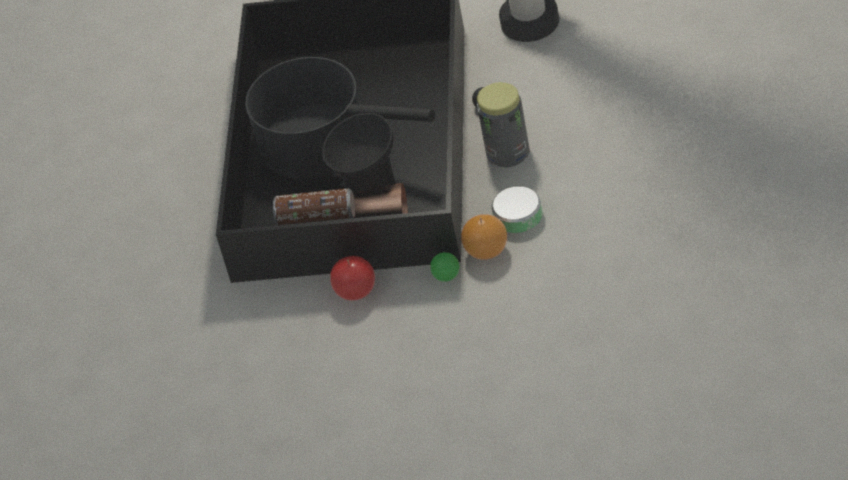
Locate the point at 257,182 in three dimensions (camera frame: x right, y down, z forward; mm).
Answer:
(-298, -103, 4160)

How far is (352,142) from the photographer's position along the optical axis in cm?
405.2

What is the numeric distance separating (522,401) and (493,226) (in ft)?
1.115

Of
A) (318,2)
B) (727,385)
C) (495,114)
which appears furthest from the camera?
(318,2)

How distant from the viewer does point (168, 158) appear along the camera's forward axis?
4.246 meters

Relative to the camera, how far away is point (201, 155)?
4.238 metres

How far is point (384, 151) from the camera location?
3.960 m

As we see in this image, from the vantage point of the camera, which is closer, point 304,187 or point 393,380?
point 393,380

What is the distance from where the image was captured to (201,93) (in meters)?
4.357

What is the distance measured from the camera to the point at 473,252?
3.911 metres

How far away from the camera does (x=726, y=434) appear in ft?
11.826

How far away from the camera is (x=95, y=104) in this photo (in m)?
4.383

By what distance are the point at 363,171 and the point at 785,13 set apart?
2.864 ft

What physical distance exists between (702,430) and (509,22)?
1020 mm

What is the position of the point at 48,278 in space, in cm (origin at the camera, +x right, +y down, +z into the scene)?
(-65.8, 6.7, 407.7)

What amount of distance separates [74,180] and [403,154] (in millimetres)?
609

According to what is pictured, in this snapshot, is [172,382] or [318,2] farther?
[318,2]

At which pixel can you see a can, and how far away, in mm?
[518, 209], 3966 mm

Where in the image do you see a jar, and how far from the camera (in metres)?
(503,124), 4.011 metres
